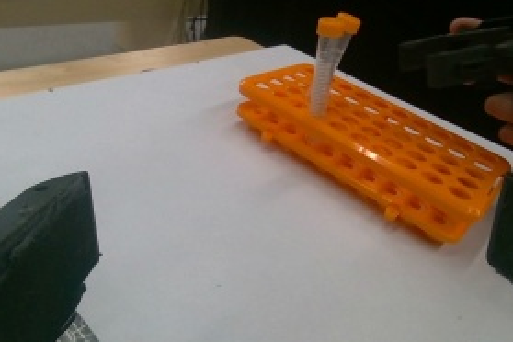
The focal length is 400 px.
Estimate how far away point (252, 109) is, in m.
0.411
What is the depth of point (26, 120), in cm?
35.5
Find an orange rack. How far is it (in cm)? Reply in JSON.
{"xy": [412, 159], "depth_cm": 33.3}
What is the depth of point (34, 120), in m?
0.357
